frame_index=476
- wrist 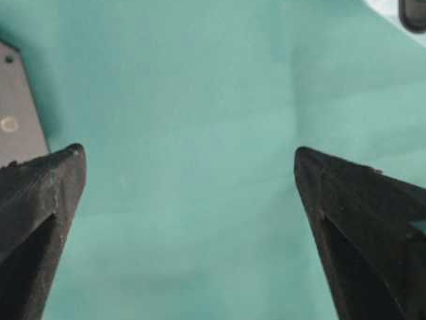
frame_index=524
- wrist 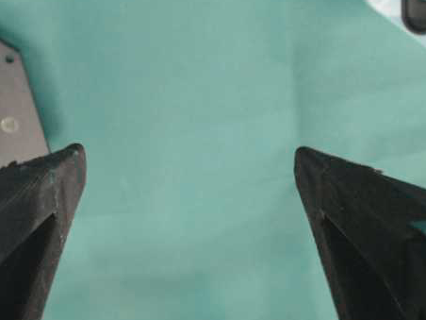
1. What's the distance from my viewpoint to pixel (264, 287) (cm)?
52.1 cm.
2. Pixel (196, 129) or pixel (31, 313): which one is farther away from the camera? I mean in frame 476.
Pixel (196, 129).
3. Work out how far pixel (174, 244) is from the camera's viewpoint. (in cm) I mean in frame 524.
48.6 cm.
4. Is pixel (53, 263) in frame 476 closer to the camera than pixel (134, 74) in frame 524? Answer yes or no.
Yes.
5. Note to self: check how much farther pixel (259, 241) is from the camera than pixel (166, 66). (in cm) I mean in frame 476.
8.6 cm.
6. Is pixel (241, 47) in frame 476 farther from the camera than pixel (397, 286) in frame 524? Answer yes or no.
Yes.
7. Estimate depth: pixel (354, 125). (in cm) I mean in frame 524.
45.8 cm.
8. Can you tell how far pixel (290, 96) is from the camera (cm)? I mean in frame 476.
44.0 cm.
